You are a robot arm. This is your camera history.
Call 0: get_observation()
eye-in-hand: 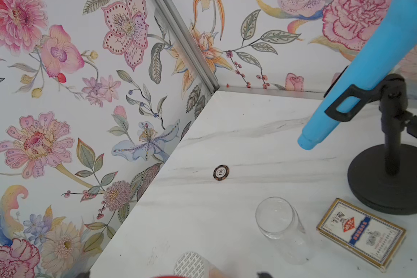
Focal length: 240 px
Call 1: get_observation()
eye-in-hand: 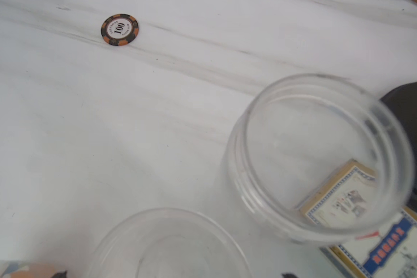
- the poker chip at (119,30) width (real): 41 millimetres
